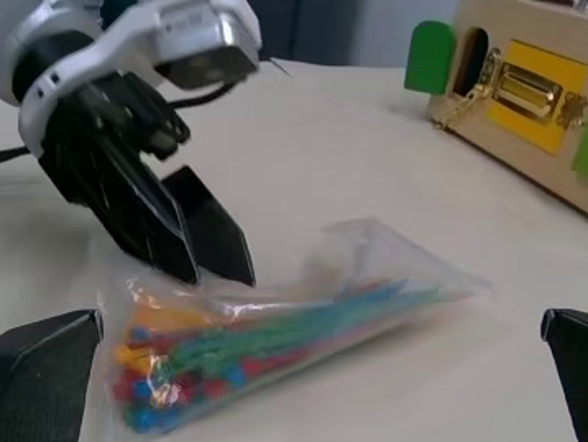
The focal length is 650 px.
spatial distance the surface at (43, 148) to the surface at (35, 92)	2.4 cm.
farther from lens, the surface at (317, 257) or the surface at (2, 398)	The surface at (317, 257).
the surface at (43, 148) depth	28.6 cm.
